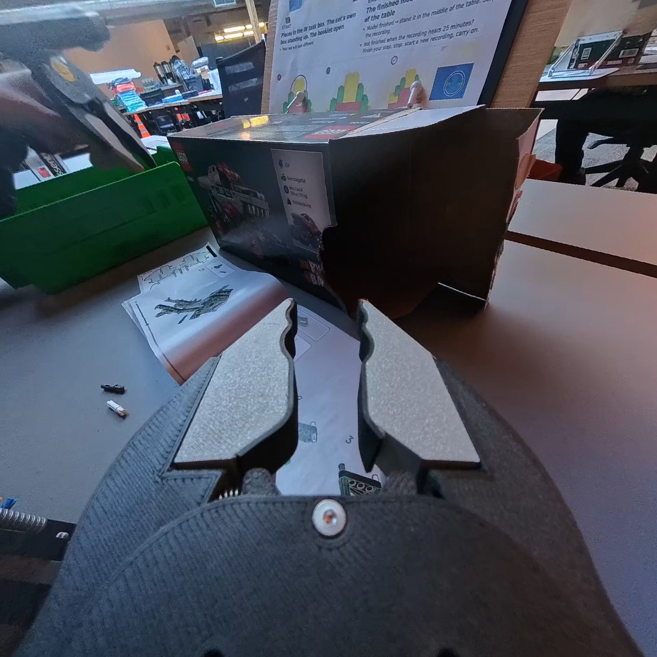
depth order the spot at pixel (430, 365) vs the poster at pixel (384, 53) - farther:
the poster at pixel (384, 53)
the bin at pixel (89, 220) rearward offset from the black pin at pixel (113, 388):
12.7 cm
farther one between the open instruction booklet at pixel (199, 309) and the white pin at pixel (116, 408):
the open instruction booklet
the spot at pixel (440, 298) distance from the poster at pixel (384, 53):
24.4 cm
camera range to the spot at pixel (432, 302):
25.9 cm
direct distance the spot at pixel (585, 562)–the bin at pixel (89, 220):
51.9 cm
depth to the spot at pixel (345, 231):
23.1 cm
